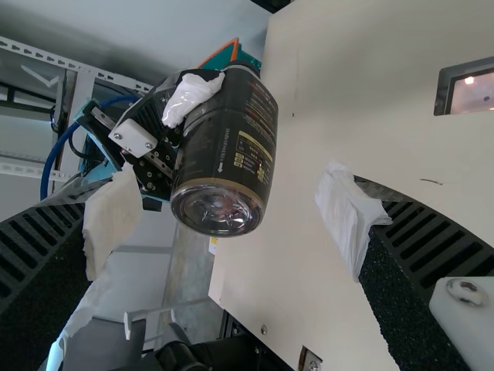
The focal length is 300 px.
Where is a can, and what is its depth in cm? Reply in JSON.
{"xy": [224, 178], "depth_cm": 18.2}
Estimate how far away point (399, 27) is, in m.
0.370
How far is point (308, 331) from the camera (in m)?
0.422
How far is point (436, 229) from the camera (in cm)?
7.5
